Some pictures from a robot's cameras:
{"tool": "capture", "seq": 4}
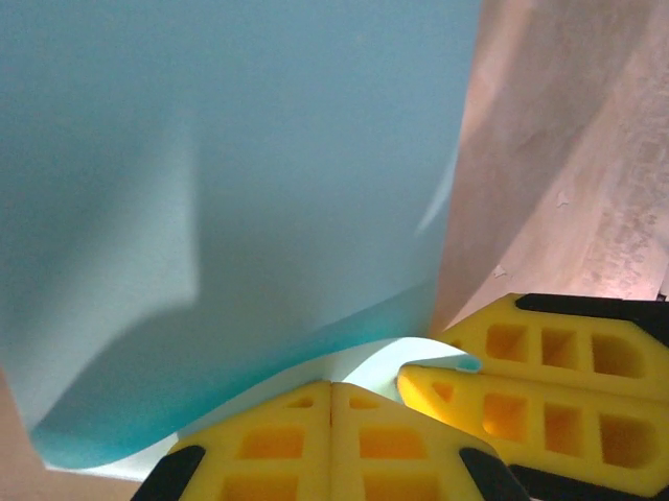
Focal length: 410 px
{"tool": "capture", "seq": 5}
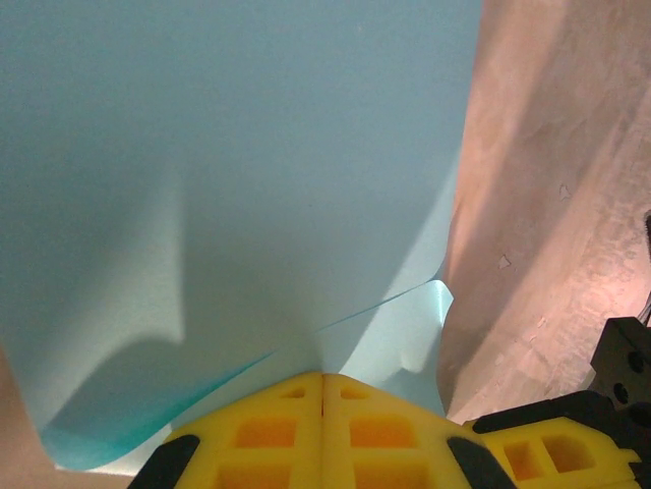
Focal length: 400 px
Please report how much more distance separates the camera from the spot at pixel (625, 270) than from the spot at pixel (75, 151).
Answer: 11 inches
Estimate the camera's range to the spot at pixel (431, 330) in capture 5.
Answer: 5 inches
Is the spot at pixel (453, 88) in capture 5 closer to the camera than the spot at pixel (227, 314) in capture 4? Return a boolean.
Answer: false
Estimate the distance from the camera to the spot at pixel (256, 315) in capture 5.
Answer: 3 inches
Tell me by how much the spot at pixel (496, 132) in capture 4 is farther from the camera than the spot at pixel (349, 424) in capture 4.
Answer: 2 inches
